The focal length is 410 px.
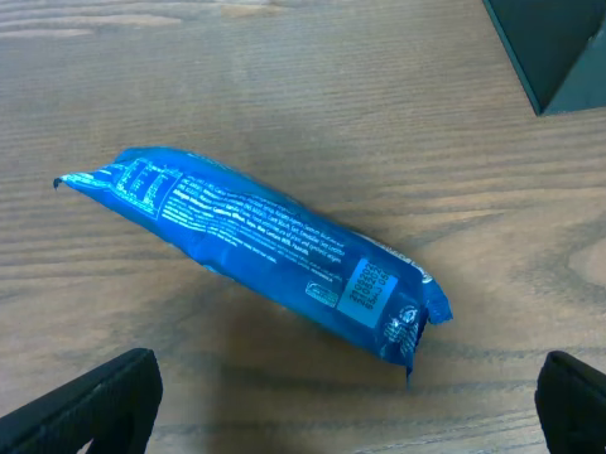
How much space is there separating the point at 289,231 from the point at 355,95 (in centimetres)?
12.1

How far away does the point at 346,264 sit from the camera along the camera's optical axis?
16.4cm

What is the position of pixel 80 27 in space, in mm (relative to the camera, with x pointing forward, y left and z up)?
(296, 151, 137)

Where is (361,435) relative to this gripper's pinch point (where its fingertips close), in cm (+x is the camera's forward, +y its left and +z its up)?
(8.0, -1.7, -5.7)

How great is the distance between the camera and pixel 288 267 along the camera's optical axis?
0.173 m

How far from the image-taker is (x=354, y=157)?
234mm

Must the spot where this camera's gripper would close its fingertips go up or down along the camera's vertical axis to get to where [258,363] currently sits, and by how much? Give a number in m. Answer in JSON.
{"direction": "down", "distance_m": 0.029}

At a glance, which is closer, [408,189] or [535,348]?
[535,348]

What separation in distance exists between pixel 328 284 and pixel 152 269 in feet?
0.329

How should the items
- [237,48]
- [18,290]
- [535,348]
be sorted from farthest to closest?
[237,48]
[18,290]
[535,348]

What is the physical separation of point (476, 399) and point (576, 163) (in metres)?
0.145

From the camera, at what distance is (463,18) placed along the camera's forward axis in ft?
0.896

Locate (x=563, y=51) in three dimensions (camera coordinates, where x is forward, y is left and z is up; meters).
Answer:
(0.205, -0.139, 0.095)

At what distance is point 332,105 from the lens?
0.251m

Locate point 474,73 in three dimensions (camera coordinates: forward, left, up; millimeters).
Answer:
(252, -110, 99)

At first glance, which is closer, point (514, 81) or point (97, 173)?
point (97, 173)

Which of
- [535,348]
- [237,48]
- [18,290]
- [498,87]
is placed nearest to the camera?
[535,348]

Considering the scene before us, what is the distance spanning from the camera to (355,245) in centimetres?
16.7

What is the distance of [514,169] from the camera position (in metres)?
0.221

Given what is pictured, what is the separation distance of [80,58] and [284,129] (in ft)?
0.489

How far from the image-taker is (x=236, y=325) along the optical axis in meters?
0.200

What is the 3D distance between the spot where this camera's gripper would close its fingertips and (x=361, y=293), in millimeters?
67

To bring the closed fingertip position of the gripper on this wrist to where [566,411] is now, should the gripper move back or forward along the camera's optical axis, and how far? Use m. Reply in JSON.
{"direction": "back", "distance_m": 0.018}

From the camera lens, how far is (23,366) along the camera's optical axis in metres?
0.202

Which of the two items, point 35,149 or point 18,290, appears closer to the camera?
point 18,290

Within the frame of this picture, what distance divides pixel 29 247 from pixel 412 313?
0.199 metres

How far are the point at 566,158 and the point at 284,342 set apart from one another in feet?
0.615
